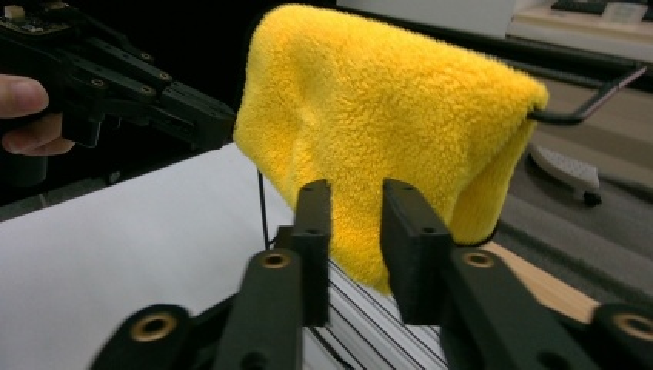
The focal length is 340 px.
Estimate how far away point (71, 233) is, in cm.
41.8
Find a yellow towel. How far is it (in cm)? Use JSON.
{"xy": [375, 104], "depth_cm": 14.2}
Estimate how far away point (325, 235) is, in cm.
7.5
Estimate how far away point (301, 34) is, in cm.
16.0
